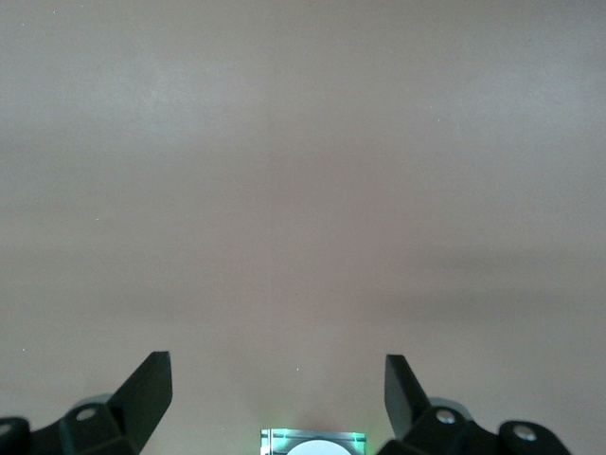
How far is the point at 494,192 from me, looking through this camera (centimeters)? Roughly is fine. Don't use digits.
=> Fifty-seven centimetres
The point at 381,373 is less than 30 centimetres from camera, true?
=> No
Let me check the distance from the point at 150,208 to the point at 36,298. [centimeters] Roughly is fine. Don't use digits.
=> Twenty-eight centimetres
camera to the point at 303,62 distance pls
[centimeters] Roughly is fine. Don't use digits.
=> Fifty-five centimetres
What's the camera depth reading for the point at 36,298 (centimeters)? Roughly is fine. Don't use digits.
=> Sixty-five centimetres
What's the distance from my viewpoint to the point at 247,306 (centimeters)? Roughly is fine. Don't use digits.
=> Sixty-three centimetres
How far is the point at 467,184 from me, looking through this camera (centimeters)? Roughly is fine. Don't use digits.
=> Fifty-seven centimetres
